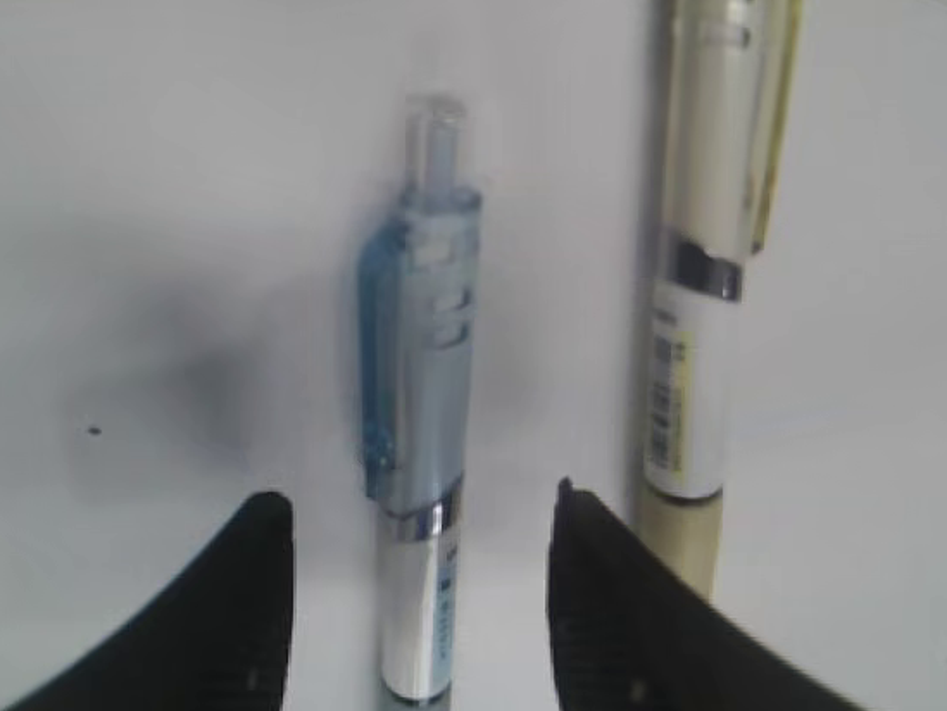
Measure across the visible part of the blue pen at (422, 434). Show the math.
True size: about 1.5 cm
Endpoints: (363, 432), (464, 437)
Size in pixels = sqrt((464 - 363)^2 + (437 - 432)^2) = 101 px
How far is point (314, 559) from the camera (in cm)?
13.6
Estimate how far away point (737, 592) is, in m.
0.148
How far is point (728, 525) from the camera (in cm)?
14.1
